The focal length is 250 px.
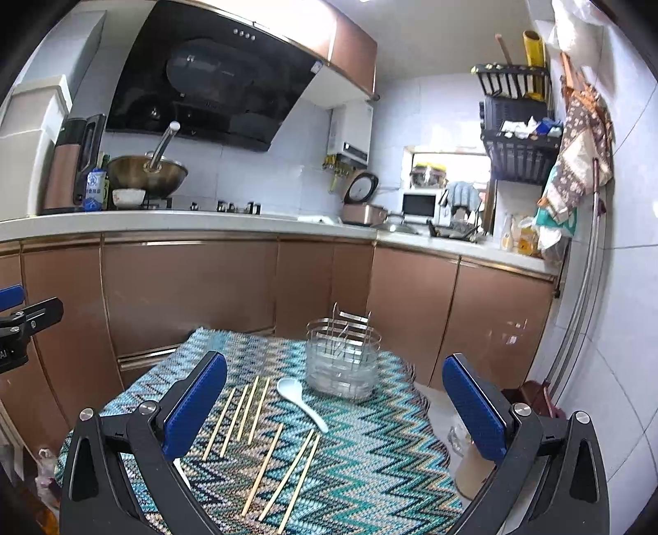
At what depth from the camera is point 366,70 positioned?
1.137 m

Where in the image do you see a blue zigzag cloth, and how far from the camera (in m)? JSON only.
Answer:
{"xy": [370, 457], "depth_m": 0.318}

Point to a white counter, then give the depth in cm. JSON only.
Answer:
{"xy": [206, 220], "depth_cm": 61.2}

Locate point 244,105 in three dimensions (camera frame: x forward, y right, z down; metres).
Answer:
(0.910, -0.415, -0.804)

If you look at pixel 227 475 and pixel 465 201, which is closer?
pixel 227 475

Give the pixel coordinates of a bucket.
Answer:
(473, 465)

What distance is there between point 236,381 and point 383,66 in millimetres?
2222

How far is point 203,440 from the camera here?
296 mm

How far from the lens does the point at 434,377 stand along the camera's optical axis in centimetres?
111.1

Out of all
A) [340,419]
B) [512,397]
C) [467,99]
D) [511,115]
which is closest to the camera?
[340,419]

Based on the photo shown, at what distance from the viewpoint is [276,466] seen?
0.930ft

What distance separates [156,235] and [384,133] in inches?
72.08

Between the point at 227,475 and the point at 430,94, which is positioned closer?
the point at 227,475

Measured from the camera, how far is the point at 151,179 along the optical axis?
589 mm

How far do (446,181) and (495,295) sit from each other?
100.6 centimetres

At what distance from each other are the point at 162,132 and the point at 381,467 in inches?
52.53

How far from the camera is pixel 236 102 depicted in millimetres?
869

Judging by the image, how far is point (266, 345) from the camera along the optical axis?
2.128 feet

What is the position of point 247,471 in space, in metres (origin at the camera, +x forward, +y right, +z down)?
(0.261, -0.121, 0.264)

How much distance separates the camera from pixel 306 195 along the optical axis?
1.579 meters
